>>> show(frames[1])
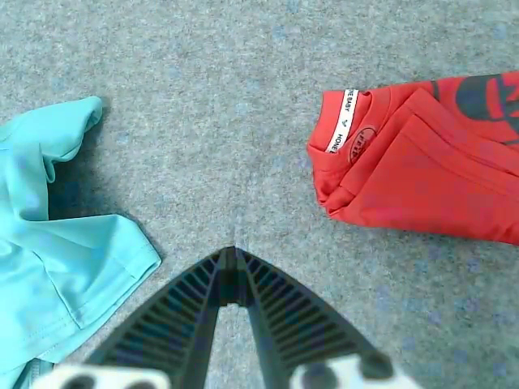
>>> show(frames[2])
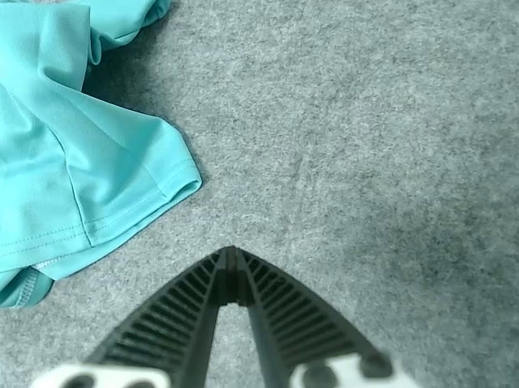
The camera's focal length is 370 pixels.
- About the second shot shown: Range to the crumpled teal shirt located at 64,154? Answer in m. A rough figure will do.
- About 0.24 meters
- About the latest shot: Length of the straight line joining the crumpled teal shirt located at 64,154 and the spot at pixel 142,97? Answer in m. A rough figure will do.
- About 0.07 meters
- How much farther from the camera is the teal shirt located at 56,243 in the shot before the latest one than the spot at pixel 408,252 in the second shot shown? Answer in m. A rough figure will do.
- 0.07 meters
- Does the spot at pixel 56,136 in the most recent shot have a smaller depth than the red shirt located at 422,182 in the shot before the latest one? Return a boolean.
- True
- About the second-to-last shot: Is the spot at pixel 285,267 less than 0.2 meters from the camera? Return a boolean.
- False
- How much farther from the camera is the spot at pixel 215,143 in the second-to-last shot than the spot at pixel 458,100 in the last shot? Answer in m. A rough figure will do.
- 0.10 meters
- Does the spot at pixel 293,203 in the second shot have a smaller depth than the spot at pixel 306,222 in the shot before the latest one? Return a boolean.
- True
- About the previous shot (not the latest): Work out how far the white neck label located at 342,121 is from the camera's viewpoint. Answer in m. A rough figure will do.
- About 0.28 meters
